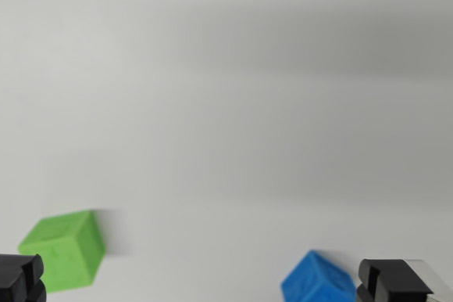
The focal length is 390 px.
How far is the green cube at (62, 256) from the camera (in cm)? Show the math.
Actual size ≈ 7.3 cm
Edge pixels: (55, 217), (69, 288)
Size in the image = √((69 − 55)² + (288 − 217)²) = 72 px
Depth = focal length × actual size / size in the image = 390 × 7.3 / 72 = 39.5 cm
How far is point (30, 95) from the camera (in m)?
0.37
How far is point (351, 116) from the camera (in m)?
0.38
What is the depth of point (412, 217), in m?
0.41
